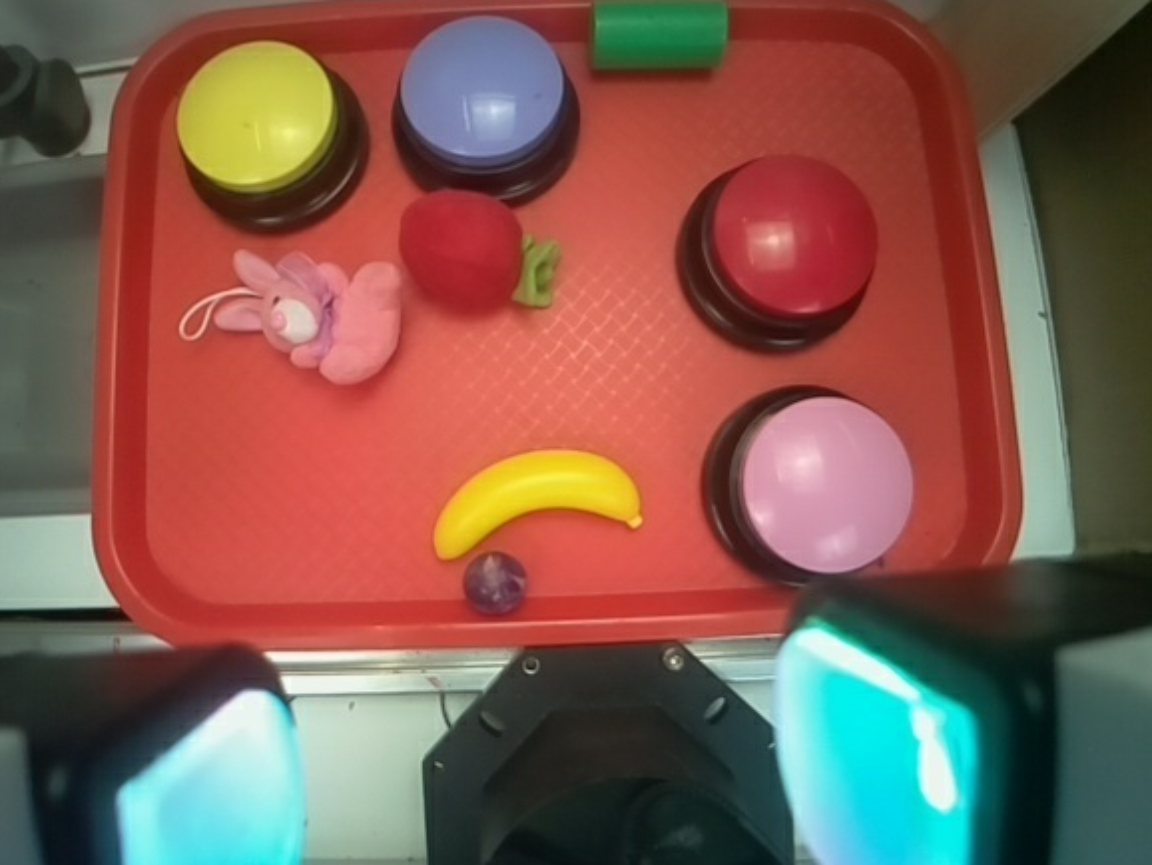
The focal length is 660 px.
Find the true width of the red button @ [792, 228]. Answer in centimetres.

About 7.1 centimetres across.

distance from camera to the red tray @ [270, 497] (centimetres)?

Close to 28.7 centimetres.

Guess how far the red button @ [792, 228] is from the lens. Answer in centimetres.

It's roughly 26.7 centimetres from the lens.

